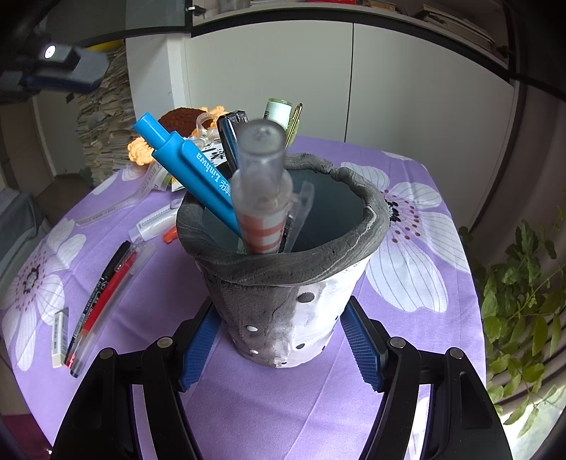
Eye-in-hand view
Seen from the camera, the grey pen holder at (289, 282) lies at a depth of 5.1 centimetres.
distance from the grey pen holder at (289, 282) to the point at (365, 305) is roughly 11.8 centimetres
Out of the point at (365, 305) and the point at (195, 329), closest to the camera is the point at (195, 329).
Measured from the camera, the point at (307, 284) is 5.3 centimetres away.
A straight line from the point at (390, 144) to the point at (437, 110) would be 18.8 centimetres long.
